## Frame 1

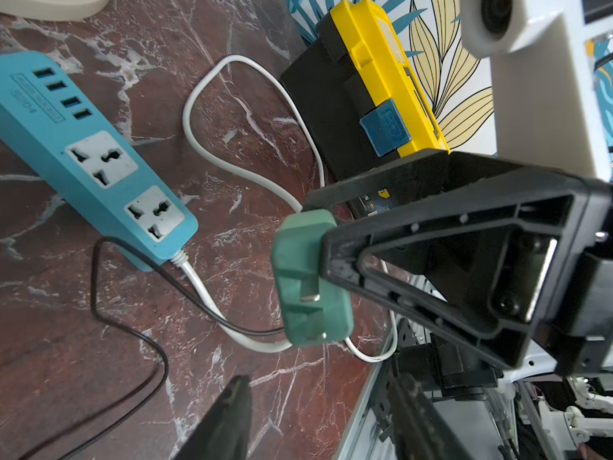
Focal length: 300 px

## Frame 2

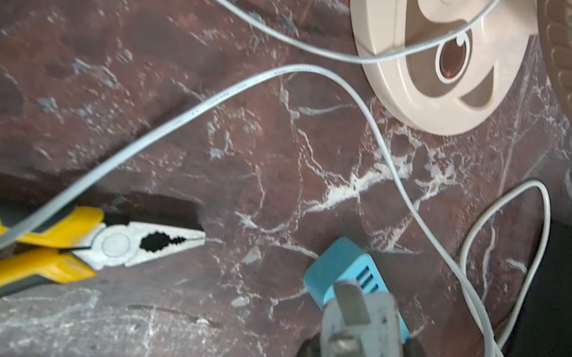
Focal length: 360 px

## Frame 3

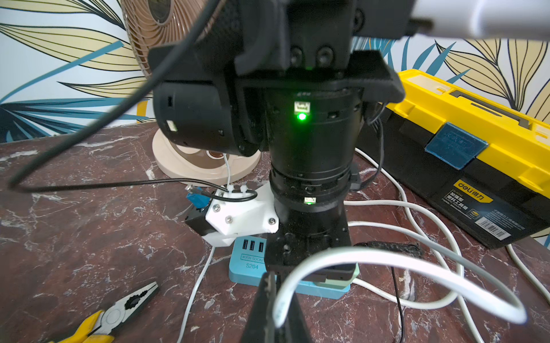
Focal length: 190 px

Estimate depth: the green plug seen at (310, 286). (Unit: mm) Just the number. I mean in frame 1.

107

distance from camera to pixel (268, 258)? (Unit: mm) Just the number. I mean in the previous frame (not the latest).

272

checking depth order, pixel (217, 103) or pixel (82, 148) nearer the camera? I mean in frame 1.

pixel (82, 148)

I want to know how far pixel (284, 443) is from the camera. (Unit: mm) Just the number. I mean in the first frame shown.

295

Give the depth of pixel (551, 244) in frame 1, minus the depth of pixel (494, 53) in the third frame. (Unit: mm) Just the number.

-341

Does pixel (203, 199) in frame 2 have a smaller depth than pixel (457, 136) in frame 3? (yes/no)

yes

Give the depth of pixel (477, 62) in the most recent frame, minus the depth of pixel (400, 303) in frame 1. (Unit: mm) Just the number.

347

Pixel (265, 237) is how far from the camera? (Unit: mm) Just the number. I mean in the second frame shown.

265

